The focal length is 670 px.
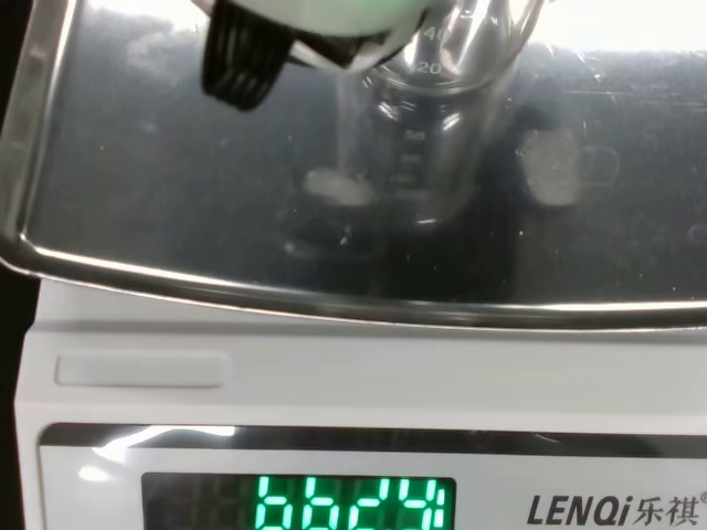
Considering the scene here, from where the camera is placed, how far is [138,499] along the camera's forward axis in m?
0.17

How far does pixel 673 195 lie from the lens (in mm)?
162

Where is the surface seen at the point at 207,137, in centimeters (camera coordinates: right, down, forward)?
(-3.7, -3.2, 16.6)

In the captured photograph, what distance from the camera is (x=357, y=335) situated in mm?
169

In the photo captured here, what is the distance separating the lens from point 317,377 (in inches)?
6.52

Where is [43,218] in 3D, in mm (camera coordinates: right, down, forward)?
(-71, -11, 155)

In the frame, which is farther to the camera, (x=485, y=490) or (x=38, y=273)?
(x=485, y=490)

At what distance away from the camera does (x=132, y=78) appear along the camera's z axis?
0.557ft

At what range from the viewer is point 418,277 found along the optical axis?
15.5 centimetres

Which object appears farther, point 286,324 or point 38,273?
point 286,324

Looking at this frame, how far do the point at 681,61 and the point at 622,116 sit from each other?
23 mm

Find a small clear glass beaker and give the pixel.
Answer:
[444, 57]

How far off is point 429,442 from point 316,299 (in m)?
0.05

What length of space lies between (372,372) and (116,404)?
6.2 centimetres

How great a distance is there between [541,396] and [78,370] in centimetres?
11.3

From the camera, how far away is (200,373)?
6.51 inches

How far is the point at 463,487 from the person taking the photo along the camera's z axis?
16.7 cm
